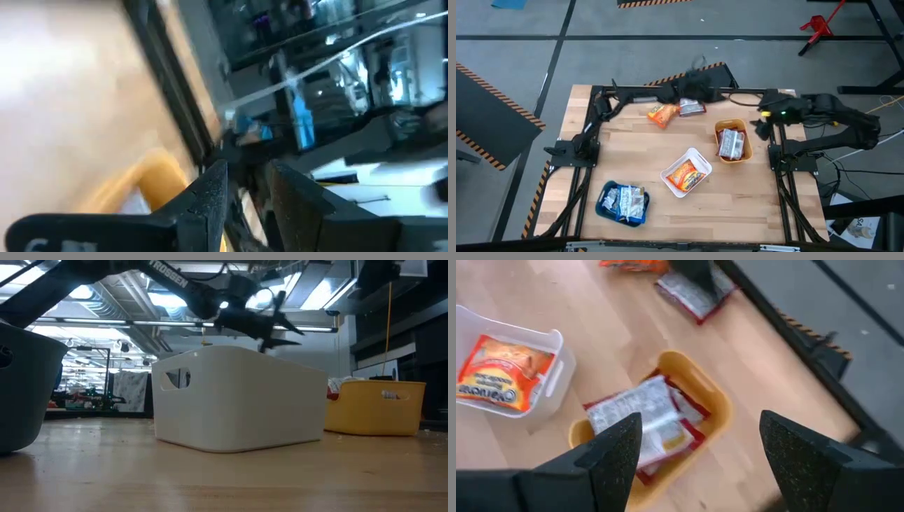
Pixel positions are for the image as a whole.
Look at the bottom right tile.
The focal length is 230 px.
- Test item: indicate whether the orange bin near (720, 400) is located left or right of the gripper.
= right
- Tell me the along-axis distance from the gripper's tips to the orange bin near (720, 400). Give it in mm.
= 210
